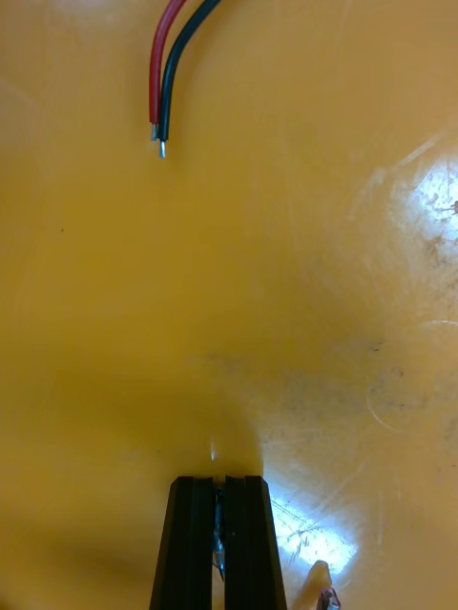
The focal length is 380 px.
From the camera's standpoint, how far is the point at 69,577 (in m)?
0.105

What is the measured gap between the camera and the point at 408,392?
9.3 centimetres

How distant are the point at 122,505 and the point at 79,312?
0.054 meters

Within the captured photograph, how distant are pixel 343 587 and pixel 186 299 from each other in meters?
0.102

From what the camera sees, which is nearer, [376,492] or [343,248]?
[343,248]

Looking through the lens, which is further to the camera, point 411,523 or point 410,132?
point 411,523

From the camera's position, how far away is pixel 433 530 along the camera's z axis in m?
0.108

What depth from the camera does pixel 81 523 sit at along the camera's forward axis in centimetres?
10.0

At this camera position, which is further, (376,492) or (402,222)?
(376,492)

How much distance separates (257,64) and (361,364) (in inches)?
2.67

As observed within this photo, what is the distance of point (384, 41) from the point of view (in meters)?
0.069

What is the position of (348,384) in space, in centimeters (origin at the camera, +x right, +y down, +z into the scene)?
(3.1, 1.9, 9.1)

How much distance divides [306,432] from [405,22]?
3.50 inches

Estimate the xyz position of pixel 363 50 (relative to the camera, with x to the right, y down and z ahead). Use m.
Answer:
(0.027, -0.048, 0.069)

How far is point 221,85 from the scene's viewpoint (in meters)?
0.070

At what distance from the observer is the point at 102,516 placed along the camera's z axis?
0.099 metres

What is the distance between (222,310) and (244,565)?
53 mm

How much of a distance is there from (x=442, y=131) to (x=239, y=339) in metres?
0.060

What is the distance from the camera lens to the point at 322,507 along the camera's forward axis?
0.336 ft

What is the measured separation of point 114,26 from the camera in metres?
0.066

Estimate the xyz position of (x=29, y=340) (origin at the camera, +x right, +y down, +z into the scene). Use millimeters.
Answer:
(-43, 8, 83)
